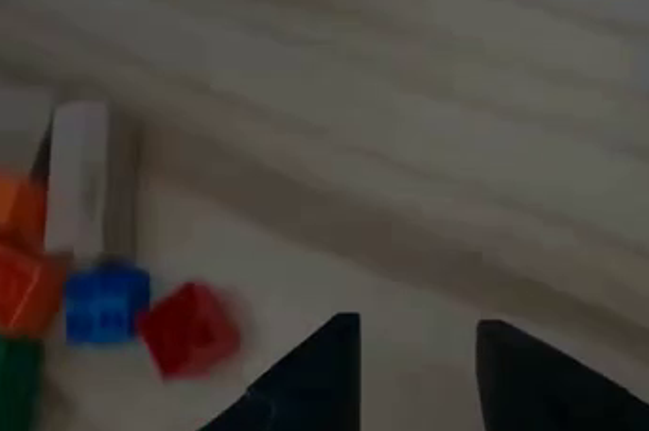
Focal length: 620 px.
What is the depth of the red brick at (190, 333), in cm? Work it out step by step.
Actual size ≈ 3.6 cm
Edges: (167, 295), (211, 368)
Size in the image = √((211 - 167)² + (368 - 295)²) = 85 px
Distance from the camera = focal length · actual size / size in the image = 620 · 3.6 / 85 = 26.3 cm
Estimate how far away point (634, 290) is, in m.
0.25
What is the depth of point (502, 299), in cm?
25.6
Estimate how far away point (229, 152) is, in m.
0.30
